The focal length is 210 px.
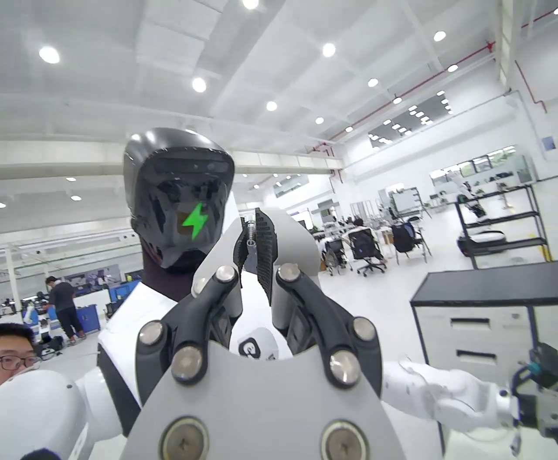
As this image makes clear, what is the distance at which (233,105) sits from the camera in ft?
15.73

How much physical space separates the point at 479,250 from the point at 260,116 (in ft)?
16.92

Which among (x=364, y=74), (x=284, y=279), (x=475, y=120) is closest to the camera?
(x=284, y=279)

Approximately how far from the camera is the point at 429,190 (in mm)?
6120

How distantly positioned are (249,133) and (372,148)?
174.53 inches

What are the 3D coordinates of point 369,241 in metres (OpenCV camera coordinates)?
(2.128, 0.428, 4.291)

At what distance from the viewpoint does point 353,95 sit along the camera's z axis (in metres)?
5.40

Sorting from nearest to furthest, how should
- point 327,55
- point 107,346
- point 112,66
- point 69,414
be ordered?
1. point 69,414
2. point 107,346
3. point 112,66
4. point 327,55

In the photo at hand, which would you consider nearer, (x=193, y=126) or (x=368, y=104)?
(x=193, y=126)

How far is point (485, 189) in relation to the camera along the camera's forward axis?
494.9 cm

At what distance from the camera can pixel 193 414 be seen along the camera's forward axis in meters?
0.05

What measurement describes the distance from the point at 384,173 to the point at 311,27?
5.14 metres

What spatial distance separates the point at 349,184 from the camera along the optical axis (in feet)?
25.22

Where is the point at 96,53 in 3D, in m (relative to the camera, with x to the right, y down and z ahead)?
(-2.538, -2.536, 2.961)

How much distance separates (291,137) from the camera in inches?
258.42

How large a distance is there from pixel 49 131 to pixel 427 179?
941.0cm

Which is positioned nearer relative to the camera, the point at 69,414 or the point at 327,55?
the point at 69,414

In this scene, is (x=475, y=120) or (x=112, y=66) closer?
(x=112, y=66)

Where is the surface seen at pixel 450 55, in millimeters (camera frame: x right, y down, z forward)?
(4437, -3981, 4491)

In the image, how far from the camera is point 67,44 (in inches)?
106.31

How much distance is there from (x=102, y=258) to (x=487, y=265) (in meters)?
7.64

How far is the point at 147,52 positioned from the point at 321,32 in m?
3.00

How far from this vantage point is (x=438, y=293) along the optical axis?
79.1cm
